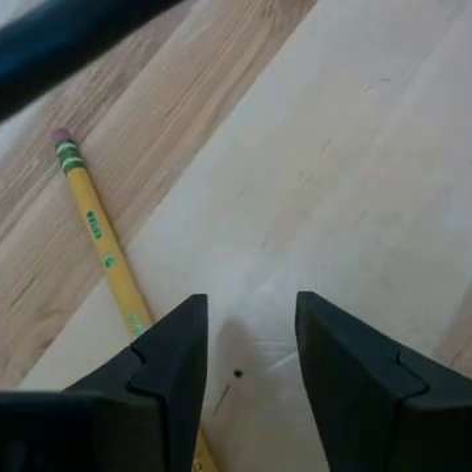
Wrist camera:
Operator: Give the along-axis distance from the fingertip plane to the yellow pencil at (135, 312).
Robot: 1.7 centimeters
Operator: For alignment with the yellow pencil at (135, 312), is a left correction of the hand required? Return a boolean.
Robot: True
